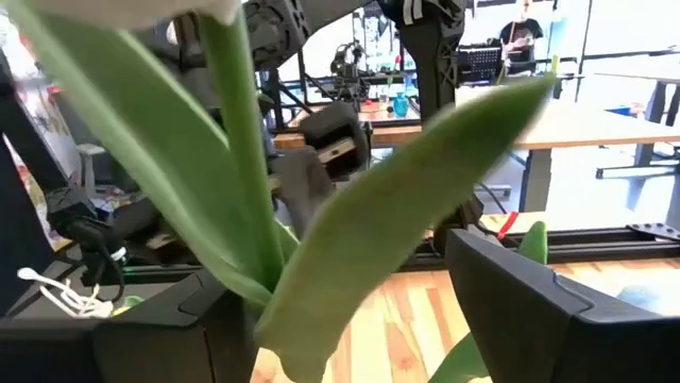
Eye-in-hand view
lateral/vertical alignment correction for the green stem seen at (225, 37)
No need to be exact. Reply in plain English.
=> It needs 3 cm to the left and 6 cm up.
